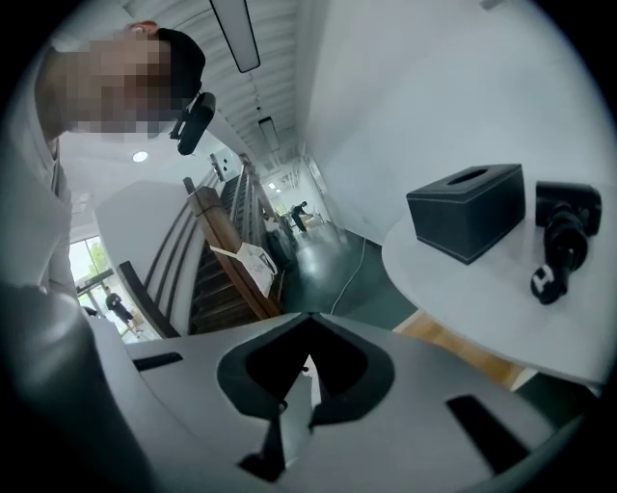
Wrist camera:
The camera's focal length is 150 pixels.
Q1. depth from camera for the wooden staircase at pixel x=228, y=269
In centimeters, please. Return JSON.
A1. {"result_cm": 91}

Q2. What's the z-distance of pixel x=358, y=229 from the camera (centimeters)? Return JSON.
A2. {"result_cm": 237}

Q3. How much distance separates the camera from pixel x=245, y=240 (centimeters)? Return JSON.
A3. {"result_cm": 126}

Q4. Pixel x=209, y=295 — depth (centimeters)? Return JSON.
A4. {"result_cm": 153}

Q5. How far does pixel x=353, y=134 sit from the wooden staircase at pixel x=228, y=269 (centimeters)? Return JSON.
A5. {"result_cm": 150}

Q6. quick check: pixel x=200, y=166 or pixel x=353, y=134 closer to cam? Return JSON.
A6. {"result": "pixel x=353, y=134"}

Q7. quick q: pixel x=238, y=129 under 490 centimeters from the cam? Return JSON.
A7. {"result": true}

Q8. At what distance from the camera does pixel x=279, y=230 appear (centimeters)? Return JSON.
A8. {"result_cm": 245}

